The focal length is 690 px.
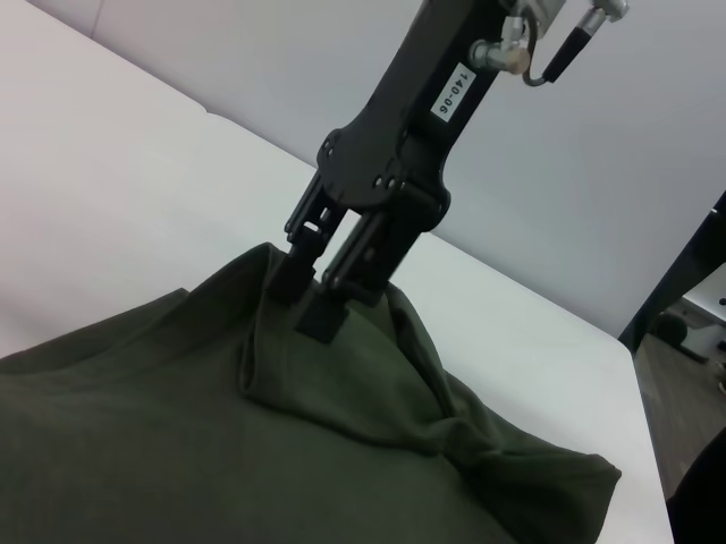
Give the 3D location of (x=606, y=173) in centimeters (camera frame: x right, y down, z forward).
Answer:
(28.2, -11.5, 78.1)

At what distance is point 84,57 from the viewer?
83.2cm

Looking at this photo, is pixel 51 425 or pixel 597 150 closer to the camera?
pixel 51 425

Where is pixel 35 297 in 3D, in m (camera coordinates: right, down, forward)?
(-0.176, 0.012, 0.385)

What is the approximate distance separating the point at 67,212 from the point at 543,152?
1.732 ft

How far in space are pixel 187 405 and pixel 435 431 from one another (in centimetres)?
12.4

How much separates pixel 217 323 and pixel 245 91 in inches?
23.45

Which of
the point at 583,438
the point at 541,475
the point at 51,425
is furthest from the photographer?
the point at 583,438

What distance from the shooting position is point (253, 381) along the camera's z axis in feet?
0.960

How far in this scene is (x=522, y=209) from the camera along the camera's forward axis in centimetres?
81.7

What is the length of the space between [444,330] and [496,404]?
0.319 feet

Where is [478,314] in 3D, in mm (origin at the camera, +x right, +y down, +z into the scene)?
(120, 37, 674)

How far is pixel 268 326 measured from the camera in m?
0.311

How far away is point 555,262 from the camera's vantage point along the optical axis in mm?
823

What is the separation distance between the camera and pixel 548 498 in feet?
1.143

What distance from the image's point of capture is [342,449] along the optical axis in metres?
0.326

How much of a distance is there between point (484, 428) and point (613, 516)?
15.7 cm

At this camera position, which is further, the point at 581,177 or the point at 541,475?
the point at 581,177

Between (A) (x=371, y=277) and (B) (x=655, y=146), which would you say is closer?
(A) (x=371, y=277)

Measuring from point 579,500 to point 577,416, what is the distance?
0.241m

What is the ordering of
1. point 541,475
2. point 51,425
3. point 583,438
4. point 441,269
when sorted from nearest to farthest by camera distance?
point 51,425
point 541,475
point 583,438
point 441,269

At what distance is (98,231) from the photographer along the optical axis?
480mm

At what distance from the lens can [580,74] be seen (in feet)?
2.498
